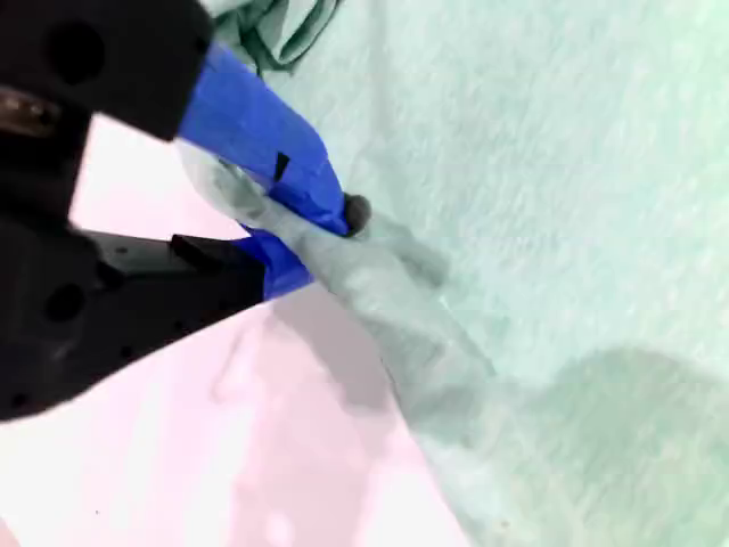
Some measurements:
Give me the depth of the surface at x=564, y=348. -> approx. 11.4 centimeters
